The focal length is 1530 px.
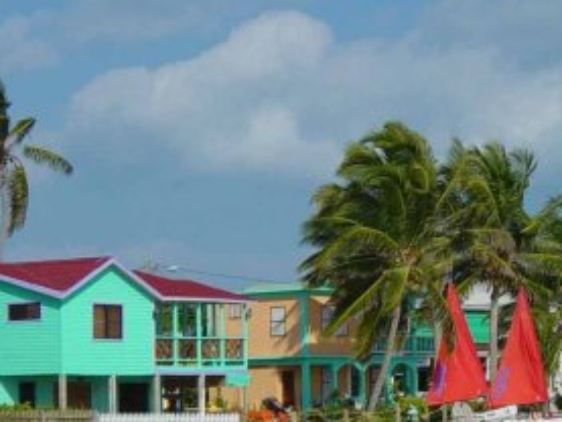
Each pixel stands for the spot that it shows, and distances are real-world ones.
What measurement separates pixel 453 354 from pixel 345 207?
13415 mm

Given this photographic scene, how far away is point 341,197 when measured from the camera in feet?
176

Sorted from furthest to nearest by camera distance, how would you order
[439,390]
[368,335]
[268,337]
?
[268,337] → [368,335] → [439,390]

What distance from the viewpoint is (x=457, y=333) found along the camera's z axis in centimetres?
4106

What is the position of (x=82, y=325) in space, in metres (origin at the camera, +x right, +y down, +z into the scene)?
(-6.57, 3.80, 50.84)

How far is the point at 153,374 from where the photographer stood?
52.4 metres

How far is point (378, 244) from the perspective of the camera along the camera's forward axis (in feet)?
168

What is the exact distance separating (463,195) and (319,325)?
31.9 feet

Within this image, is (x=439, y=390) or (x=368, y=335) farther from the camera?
(x=368, y=335)

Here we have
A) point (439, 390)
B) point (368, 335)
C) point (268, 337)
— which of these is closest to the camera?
point (439, 390)

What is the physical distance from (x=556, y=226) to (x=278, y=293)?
1186 cm

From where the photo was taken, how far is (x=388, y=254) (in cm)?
5220

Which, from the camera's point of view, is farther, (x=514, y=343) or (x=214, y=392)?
(x=214, y=392)

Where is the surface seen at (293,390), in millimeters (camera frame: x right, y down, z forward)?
(508, 7552, 64154)

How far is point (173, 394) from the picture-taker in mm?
55803

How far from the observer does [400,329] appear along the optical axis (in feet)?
198

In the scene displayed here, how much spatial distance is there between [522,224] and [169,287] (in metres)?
14.3

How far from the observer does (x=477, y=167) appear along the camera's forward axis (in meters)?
58.5

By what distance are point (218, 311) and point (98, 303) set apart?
579 cm

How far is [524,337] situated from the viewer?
139 feet

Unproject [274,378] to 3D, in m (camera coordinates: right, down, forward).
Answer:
(-0.26, 7.04, 64.21)

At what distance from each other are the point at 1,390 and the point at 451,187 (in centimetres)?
1709
